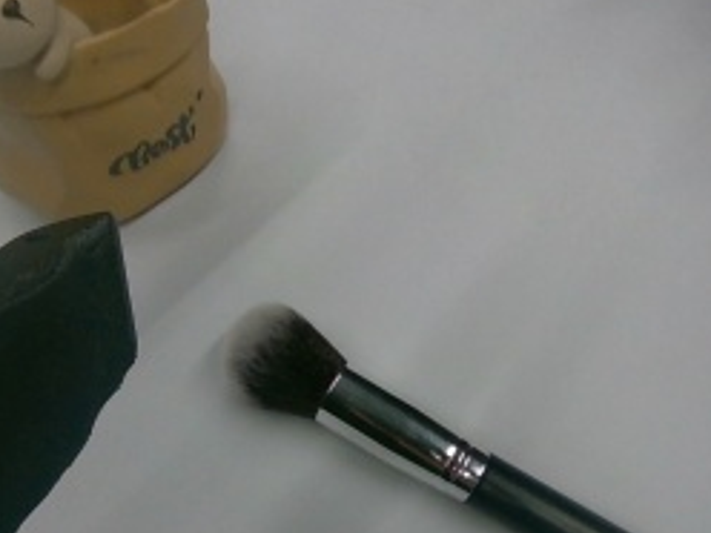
Let me know whether the point at <700, 167> is farther from the camera than 0.61 metres.
Nope

What's the 3D distance the point at <700, 451> to the point at <176, 267>? No need to be exact.
The real-world distance between the point at <700, 451> and the point at <176, 267> is approximately 0.19 metres.

Tell me how far it is between the point at <626, 465> and the point at <546, 310>. No need to be exact.
The direct distance between the point at <626, 465> and the point at <546, 310> works out to 0.06 metres.

At what distance from the camera does the point at <700, 451> appear? No need to be exact.
The range from the camera to the point at <700, 451> is 0.20 metres.

what depth is the point at <546, 310> at
No need to be exact.
The z-distance from the camera to the point at <546, 310> is 0.22 metres.

The point at <672, 411> is how far from the camera? No need to be exact.
The distance between the lens and the point at <672, 411> is 0.21 metres.

What's the depth to the point at <322, 61>? No need to be exact.
The camera is separated from the point at <322, 61> by 0.27 metres.

